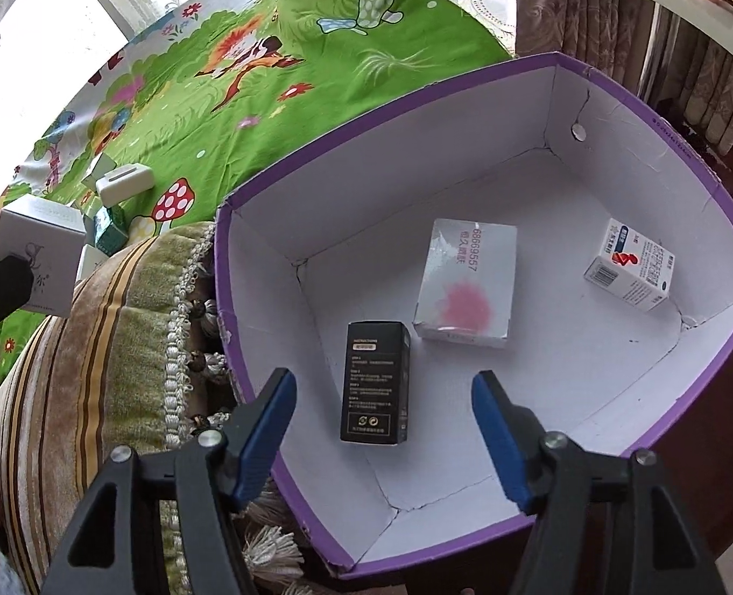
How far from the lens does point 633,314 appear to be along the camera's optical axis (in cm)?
20.4

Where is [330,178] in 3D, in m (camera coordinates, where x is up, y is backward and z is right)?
(0.089, -0.235, -0.028)

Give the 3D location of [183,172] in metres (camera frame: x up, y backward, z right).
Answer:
(0.117, -0.266, -0.177)

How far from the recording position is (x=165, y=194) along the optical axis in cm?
26.3

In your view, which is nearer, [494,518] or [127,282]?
[494,518]

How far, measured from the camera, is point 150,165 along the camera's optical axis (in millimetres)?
305

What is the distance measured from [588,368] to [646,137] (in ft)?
0.602

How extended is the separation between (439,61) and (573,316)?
0.777 ft

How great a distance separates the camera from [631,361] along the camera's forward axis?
0.635ft

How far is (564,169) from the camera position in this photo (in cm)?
26.6

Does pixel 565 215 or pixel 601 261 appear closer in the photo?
pixel 601 261

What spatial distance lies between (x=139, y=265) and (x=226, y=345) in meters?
0.074

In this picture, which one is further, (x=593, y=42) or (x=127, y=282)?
(x=593, y=42)

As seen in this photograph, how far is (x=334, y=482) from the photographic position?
0.170 m

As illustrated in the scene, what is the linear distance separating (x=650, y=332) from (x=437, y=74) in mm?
272

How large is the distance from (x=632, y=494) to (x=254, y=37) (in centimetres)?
59.3

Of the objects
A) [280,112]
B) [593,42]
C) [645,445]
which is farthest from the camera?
[593,42]

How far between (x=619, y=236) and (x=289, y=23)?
418 mm

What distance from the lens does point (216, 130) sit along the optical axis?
277mm

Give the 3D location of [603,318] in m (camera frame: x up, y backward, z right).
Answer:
(-0.019, -0.213, 0.186)

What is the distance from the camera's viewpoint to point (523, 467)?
0.067m

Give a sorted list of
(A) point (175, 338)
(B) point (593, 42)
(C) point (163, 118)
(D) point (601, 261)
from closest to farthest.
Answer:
(A) point (175, 338) < (D) point (601, 261) < (C) point (163, 118) < (B) point (593, 42)

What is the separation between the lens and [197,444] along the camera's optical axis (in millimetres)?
71
